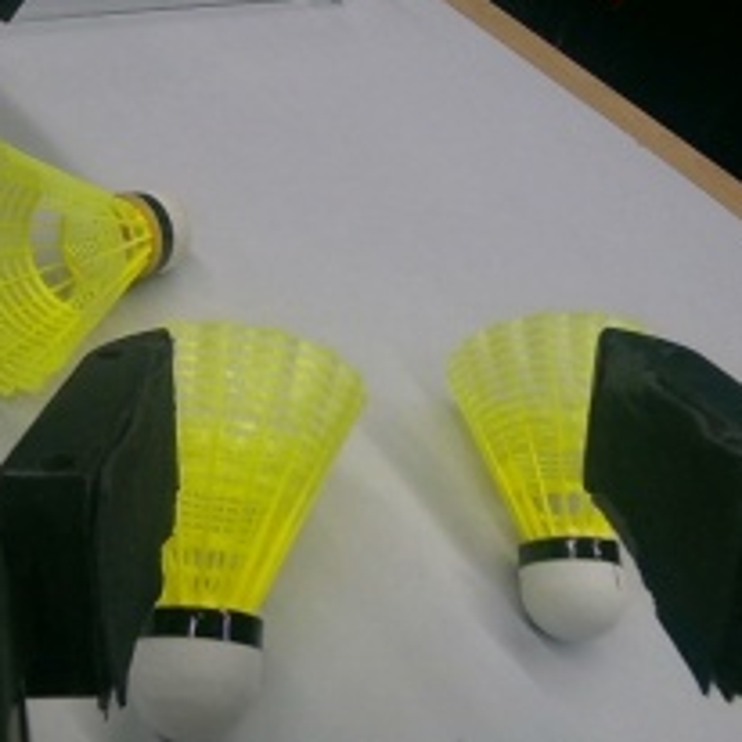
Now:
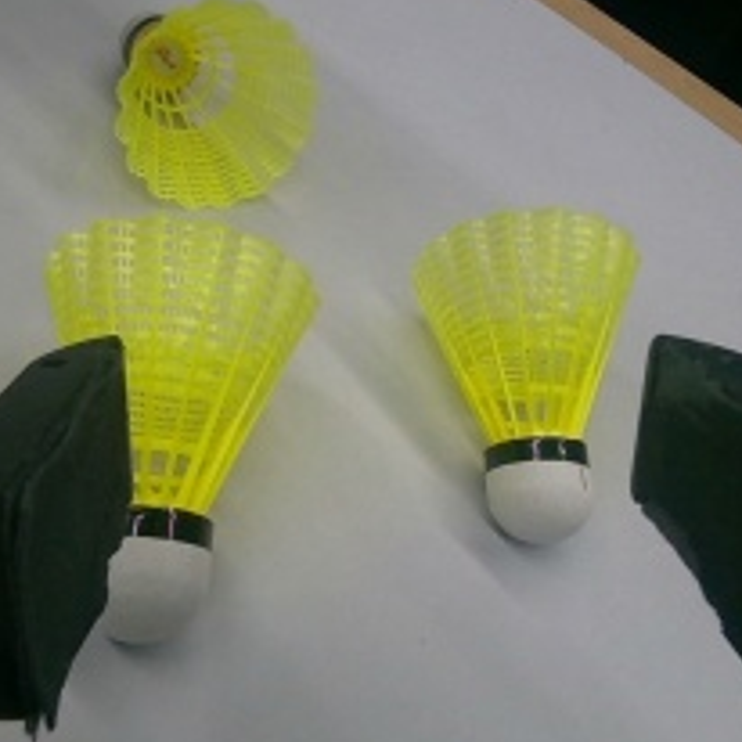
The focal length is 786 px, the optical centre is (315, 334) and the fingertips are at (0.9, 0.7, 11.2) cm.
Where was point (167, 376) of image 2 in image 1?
[226, 477]
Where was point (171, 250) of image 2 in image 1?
[233, 354]
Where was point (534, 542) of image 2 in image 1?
[568, 638]
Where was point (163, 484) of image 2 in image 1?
[219, 581]
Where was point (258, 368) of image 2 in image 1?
[310, 469]
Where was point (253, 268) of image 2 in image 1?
[309, 372]
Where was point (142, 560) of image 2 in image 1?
[197, 661]
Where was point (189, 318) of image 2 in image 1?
[248, 422]
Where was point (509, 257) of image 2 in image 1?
[546, 357]
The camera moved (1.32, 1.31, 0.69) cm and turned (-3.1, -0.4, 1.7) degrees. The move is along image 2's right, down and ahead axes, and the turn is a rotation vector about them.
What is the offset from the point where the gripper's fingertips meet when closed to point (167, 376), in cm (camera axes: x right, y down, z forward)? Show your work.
Same point in image 1: (226, 477)
Lens distortion: small
With the camera's turn undone = (226, 477) rotated by (3.1, 0.4, -1.7) degrees = (236, 436)
Parallax in x = 236 - 167 = 69 px
Pixels from centre = 236 - 315 = -79 px
Depth = (focal length · move right - pixels from centre · move ahead) / parallax = (786 · 1.32 - (-79) · 0.69) / 69 = (1037.52 - (-54.51)) / 69 = 1092.03 / 69 = 15.8 cm
Right of the camera = (x - centre x) · depth / focal length = (167 - 315) · 15.8 / 786 = -3.0 cm
Down from the camera = (y - centre y) · depth / focal length = (376 - 334) · 15.8 / 786 = 0.8 cm
Offset = (right, down, depth) - fingertips = (-3.0, 0.8, 15.8) - (0.9, 0.7, 11.2) = (-3.9, 0.1, 4.6) cm
Between the fingers? no
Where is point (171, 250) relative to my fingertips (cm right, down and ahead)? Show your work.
Same point in image 1: (233, 354)
Lens distortion: small
With the camera's turn undone = (233, 354) rotated by (3.1, 0.4, -1.7) degrees = (239, 314)
Parallax in x = 239 - 171 = 68 px
Pixels from centre = 239 - 315 = -76 px
Depth = (focal length · move right - pixels from centre · move ahead) / parallax = (786 · 1.32 - (-76) · 0.69) / 68 = (1037.52 - (-52.44)) / 68 = 1089.96 / 68 = 16.0 cm
Right of the camera = (x - centre x) · depth / focal length = (171 - 315) · 16.0 / 786 = -2.9 cm
Down from the camera = (y - centre y) · depth / focal length = (250 - 334) · 16.0 / 786 = -1.7 cm
Offset = (right, down, depth) - fingertips = (-2.9, -1.7, 16.0) - (0.9, 0.7, 11.2) = (-3.8, -2.4, 4.8) cm
Between the fingers? no
